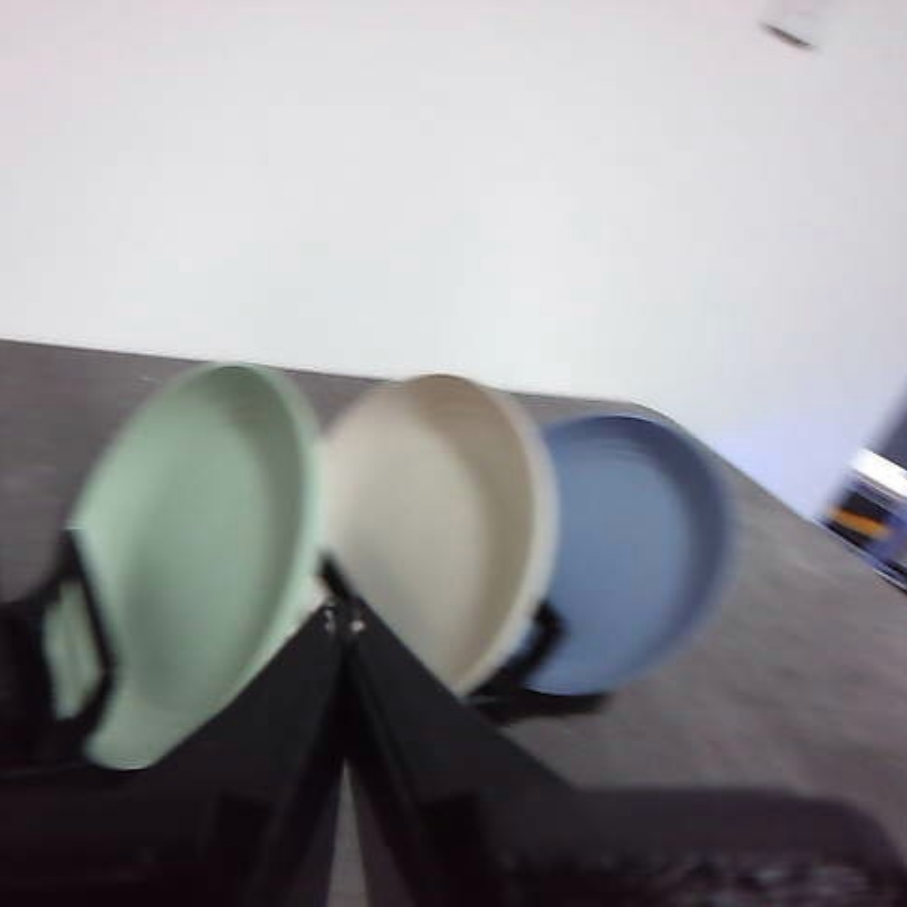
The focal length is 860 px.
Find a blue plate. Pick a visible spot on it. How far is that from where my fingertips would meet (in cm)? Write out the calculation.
Where the fingertips would meet: pixel (342, 627), depth ~ 13.3 cm
Blue plate: pixel (645, 509), depth ~ 57.7 cm
Ahead = object depth - fingertip depth = 57.7 - 13.3 = 44.4 cm
Right of the fingertips ~ 20.3 cm
Down from the fingertips ~ 1.0 cm
Distance = sqrt(ahead**2 + right**2 + down**2) = sqrt(44.4**2 + 20.3**2 + 1.0**2) = 48.8 cm
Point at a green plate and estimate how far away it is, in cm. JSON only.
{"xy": [191, 518], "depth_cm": 45.4}
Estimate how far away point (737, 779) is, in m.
0.572
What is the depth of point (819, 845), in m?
0.053
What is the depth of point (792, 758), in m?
0.612
